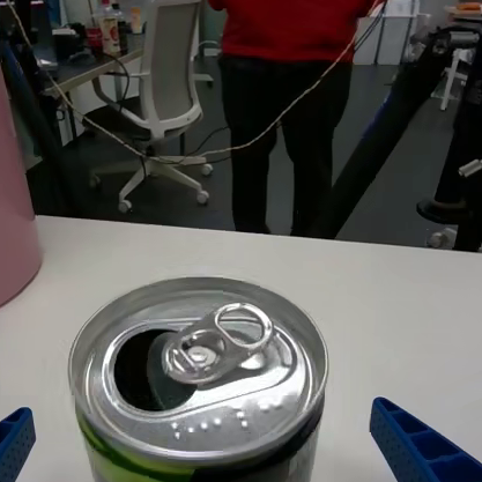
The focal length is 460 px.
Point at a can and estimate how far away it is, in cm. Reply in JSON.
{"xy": [201, 435], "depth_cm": 7.8}
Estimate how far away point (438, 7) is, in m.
5.073
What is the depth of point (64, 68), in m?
1.613
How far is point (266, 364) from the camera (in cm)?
9.2
